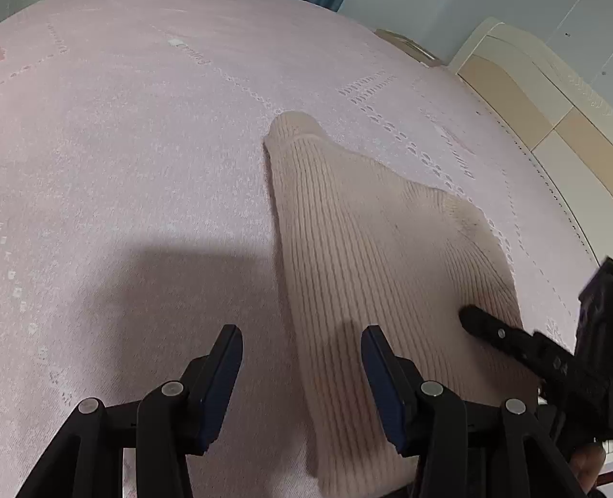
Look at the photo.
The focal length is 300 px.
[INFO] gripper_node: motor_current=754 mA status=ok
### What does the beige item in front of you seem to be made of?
Soft fabric

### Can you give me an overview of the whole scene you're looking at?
I'm looking down at what seems to be a bed with a pale pink cover that has a stitched or dotted pattern. A plain beige fabric item, like a cushion, lies on it, and black gripper parts reach in from the bottom and right. At the upper right there is a cream and tan panelled edge, with a greyish surface beyond it.

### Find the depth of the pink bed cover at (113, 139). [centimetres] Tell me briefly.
The pink bed cover at (113, 139) has a depth from the camera of 22 cm.

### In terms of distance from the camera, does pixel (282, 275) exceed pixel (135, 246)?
yes

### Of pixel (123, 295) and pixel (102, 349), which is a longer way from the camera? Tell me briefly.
Looking at pixel (123, 295) and pixel (102, 349), the one further back is pixel (123, 295).

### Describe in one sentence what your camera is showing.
A beige, cushion-like fabric item lies on a pale pink patterned cover, with black gripper parts along the bottom and right of the view.

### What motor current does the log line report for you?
754 mA

